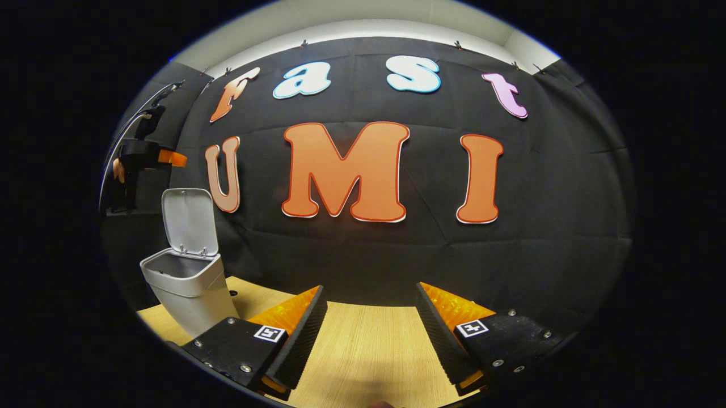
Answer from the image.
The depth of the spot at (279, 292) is 63 centimetres.
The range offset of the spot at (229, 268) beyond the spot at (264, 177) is 9 centimetres.
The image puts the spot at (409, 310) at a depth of 58 centimetres.
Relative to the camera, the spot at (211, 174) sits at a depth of 56 centimetres.
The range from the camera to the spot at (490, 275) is 54 centimetres.
